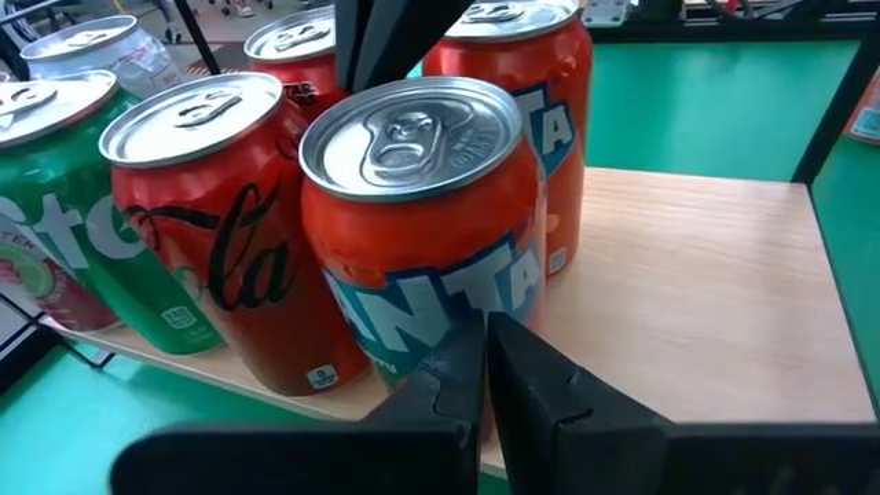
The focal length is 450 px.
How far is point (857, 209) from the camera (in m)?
0.287
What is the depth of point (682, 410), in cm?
16.7
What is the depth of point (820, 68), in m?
0.419
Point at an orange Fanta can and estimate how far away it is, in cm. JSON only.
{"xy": [428, 235], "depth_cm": 9.5}
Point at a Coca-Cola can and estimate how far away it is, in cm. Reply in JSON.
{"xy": [226, 219], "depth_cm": 12.5}
